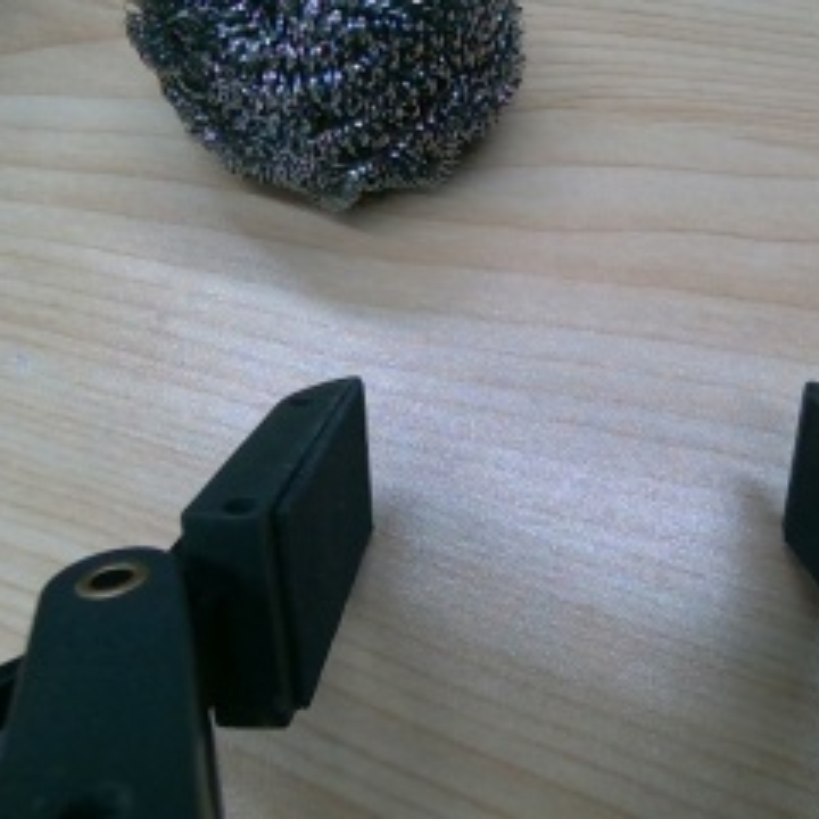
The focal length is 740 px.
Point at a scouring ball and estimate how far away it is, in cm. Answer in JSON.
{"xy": [339, 93], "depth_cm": 11.3}
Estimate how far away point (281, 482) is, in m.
0.07
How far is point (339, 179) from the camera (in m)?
0.12
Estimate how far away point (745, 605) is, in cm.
10.4
